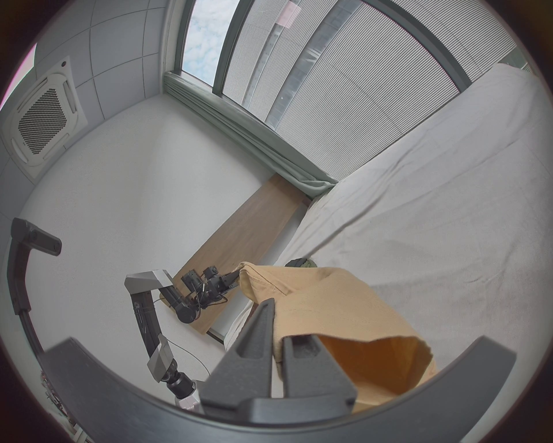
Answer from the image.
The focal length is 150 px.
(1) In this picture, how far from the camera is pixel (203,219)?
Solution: Looks like 110.4 centimetres.
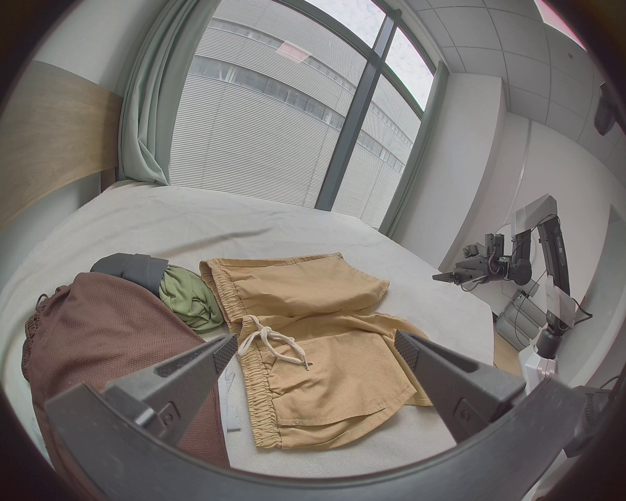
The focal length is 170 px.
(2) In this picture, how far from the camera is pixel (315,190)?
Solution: Looks like 147.8 centimetres.
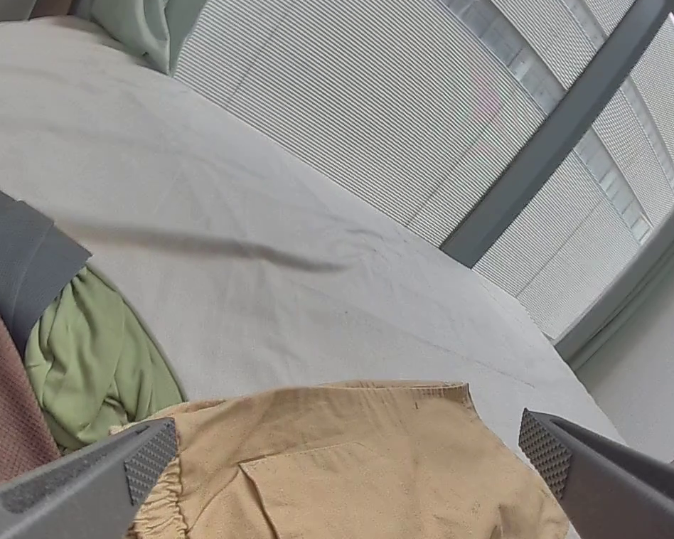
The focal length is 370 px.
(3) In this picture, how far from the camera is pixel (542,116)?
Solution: Looks like 127.8 centimetres.
